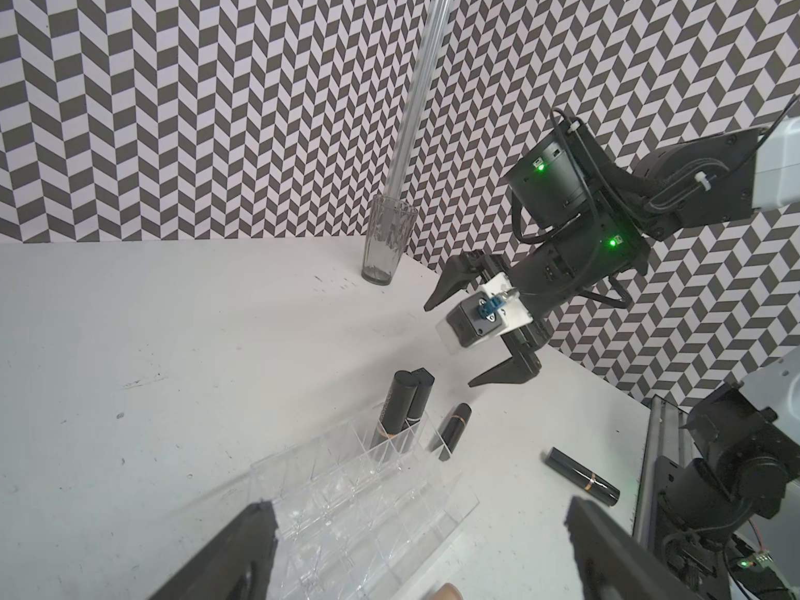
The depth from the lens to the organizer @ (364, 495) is 292 mm.
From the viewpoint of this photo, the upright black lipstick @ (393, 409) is 313 mm away.
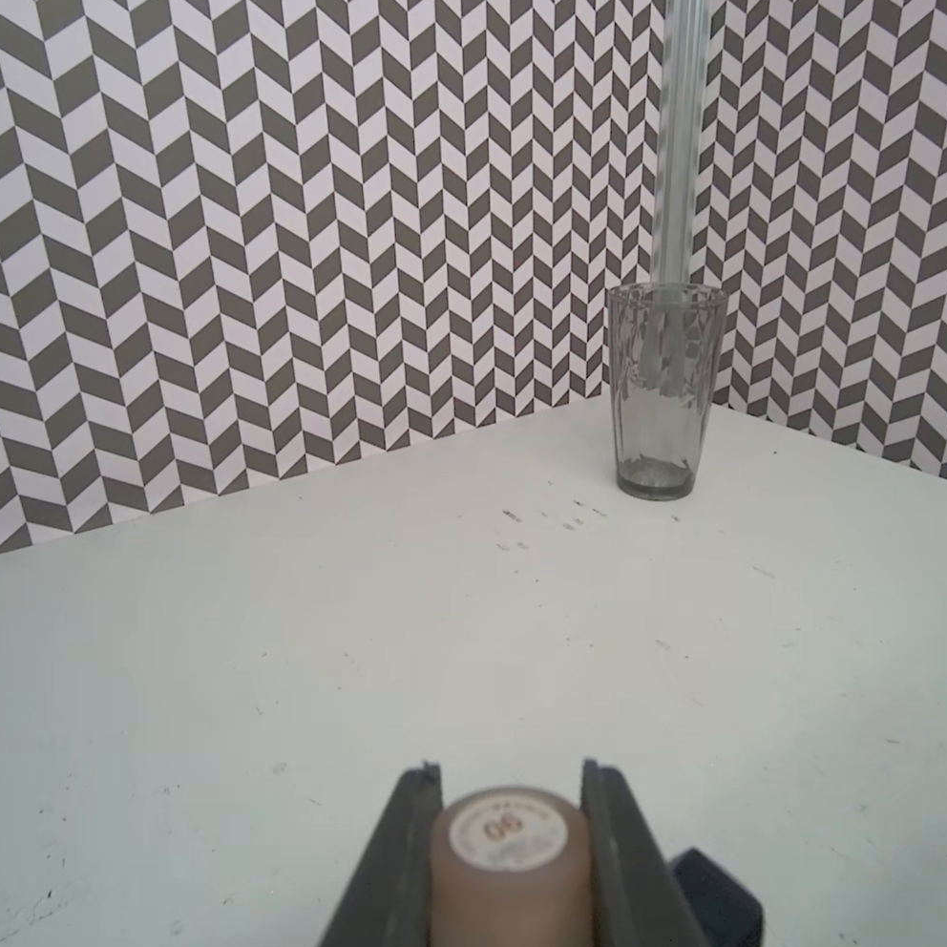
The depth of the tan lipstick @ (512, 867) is 71 mm.
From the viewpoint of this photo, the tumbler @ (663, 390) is 438 mm away.
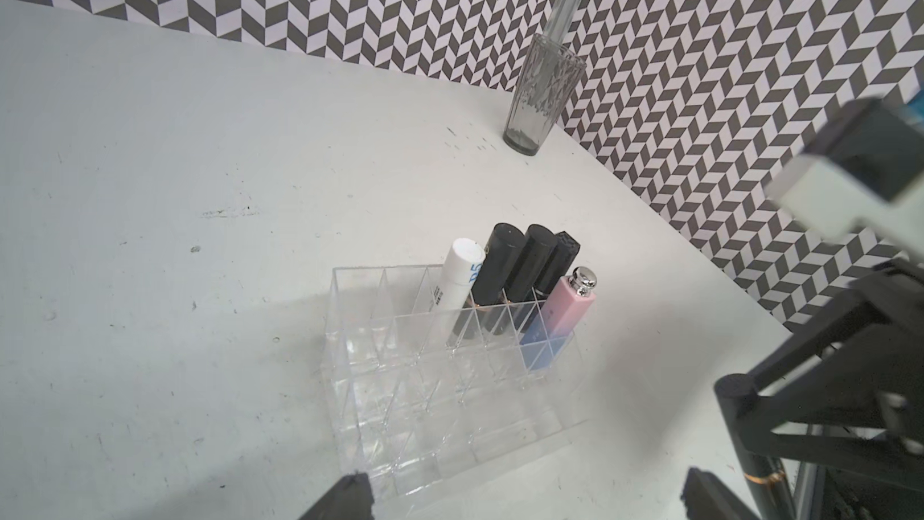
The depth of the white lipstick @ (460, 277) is 216 mm.
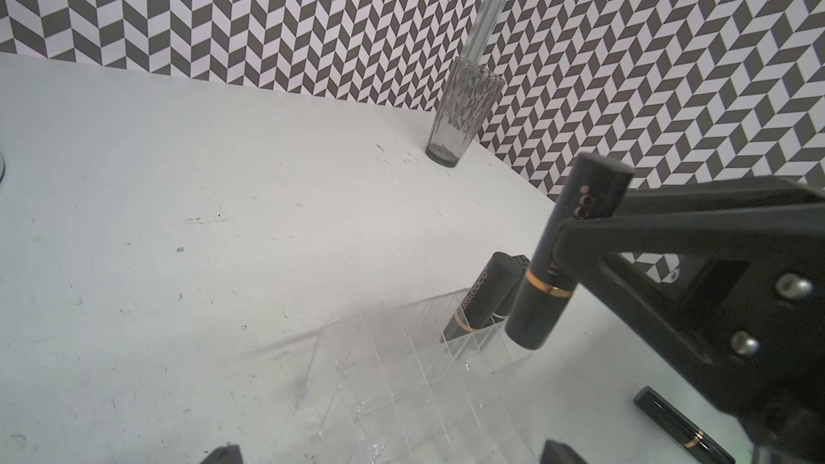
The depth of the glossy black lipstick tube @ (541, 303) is 159 mm.
